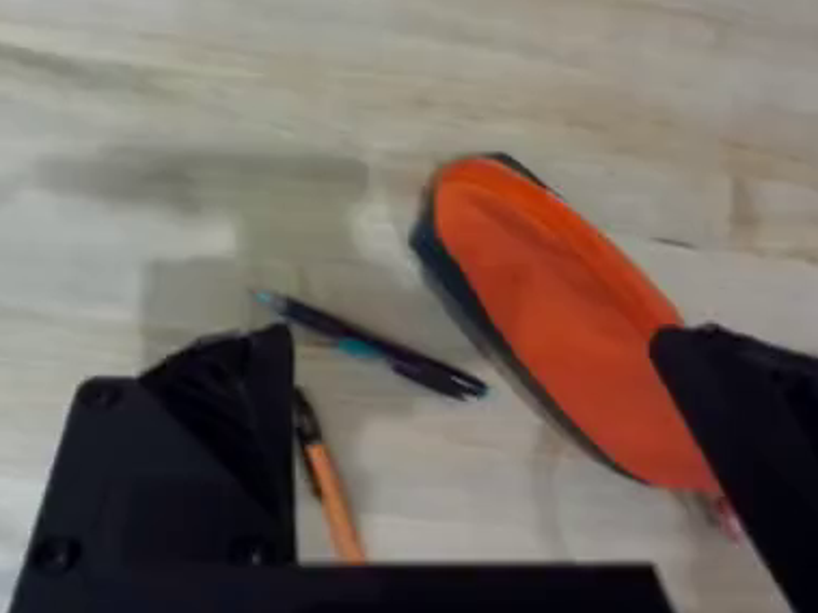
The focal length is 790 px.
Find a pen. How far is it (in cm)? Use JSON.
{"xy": [413, 365], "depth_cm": 44.1}
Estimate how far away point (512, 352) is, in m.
0.426
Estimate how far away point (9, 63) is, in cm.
41.0
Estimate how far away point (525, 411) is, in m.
0.462
